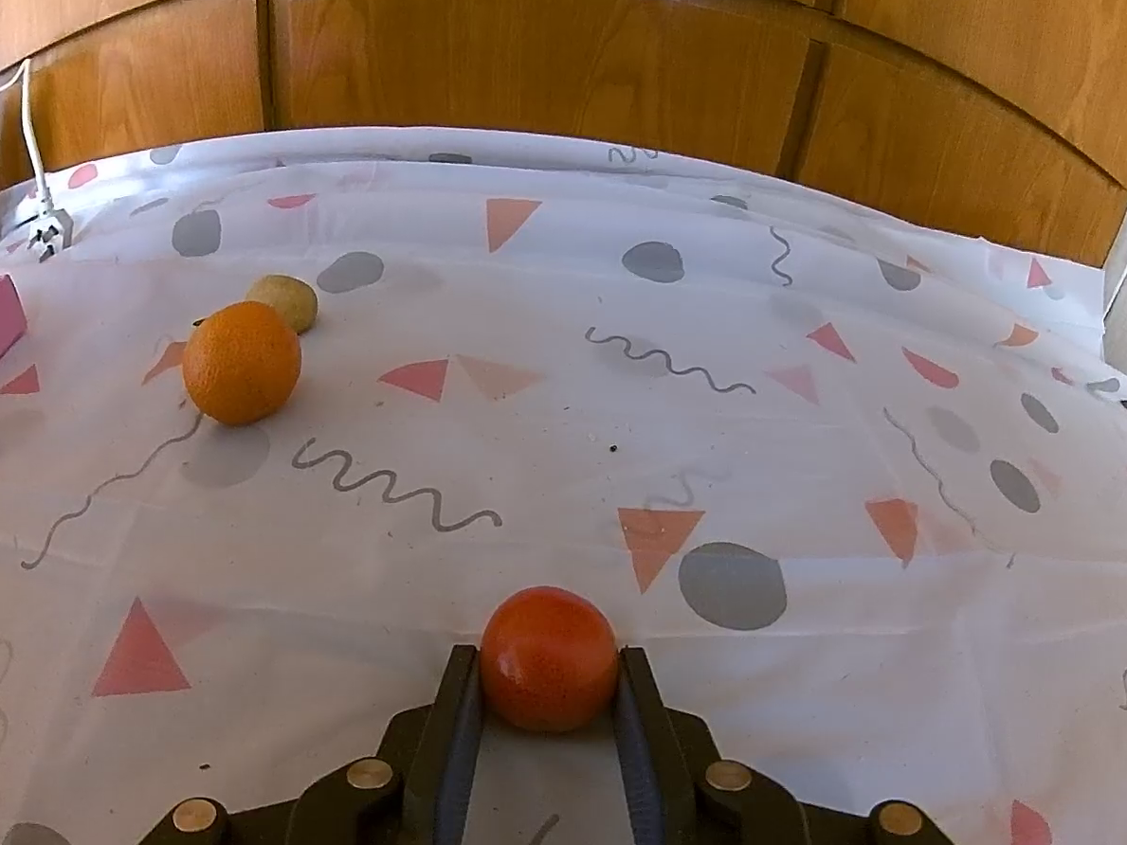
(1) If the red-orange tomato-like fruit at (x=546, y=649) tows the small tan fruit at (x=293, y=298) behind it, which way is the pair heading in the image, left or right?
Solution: Right.
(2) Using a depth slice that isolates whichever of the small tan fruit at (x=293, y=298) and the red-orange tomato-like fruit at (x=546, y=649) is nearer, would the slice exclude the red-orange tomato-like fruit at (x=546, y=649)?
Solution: No.
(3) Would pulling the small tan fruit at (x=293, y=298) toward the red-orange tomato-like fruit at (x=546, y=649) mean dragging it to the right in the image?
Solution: Yes.
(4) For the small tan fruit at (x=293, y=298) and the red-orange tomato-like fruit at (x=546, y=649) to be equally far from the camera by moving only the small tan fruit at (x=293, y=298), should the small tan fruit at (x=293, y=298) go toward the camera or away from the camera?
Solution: Toward the camera.
